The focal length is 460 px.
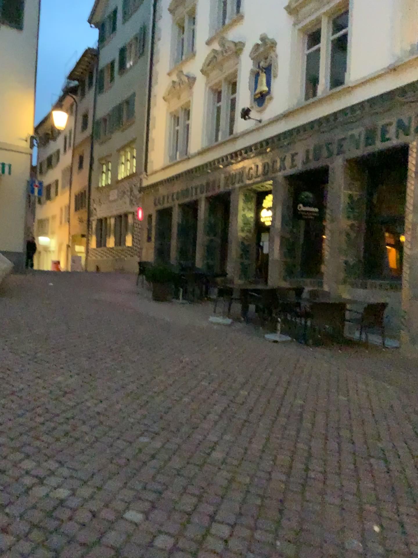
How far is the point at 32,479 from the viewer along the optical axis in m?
2.49

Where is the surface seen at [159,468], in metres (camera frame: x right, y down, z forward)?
(-0.30, 1.19, 2.80)

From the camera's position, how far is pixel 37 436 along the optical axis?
3.01 m

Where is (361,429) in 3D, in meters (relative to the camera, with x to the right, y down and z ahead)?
(1.30, 1.33, 3.91)

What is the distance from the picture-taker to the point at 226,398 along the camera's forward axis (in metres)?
4.32

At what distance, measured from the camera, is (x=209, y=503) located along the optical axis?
2492mm

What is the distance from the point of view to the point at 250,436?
350 cm

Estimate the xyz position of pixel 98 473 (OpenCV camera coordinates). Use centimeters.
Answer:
(-63, 115, 264)

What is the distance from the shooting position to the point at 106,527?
7.11 feet

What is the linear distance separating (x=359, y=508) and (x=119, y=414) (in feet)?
5.99

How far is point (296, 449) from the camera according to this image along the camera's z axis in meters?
3.35

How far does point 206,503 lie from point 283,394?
7.64ft

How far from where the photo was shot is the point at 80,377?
4.28 m

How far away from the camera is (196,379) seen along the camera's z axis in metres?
4.79
